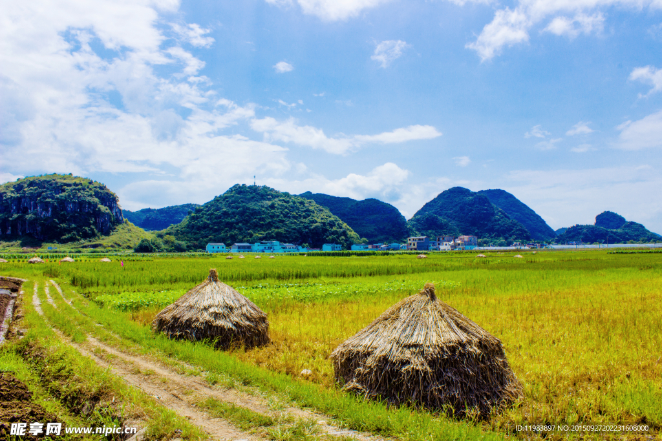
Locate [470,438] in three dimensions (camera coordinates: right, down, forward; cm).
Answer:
(168, 263, 407)

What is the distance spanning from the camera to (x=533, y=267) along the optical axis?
32031 millimetres

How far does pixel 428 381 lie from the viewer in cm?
496

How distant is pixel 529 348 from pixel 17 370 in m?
10.5

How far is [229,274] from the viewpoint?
25.5 meters

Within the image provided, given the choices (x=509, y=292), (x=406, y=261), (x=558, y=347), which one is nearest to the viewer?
(x=558, y=347)

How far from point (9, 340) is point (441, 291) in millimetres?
17028

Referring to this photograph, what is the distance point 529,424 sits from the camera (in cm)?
463

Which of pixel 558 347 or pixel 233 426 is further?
pixel 558 347

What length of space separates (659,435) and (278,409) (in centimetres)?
504

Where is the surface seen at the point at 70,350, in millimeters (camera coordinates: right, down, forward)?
(-5510, 2758, 7145)

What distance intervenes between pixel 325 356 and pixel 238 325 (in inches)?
101

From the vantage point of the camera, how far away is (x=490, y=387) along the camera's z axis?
515 cm

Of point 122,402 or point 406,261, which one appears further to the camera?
point 406,261

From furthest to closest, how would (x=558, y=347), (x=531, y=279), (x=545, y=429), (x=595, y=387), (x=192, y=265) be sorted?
(x=192, y=265) > (x=531, y=279) > (x=558, y=347) > (x=595, y=387) > (x=545, y=429)

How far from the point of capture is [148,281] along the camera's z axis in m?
22.9

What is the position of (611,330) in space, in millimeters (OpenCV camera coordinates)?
(7593, 2978, 9164)

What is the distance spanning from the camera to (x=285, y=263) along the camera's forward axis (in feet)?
119

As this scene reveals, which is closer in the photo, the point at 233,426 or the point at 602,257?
the point at 233,426

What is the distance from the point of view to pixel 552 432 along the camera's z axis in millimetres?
4434

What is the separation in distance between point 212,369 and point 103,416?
6.81ft

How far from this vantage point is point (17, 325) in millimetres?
10305

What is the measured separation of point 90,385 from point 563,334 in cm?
1070
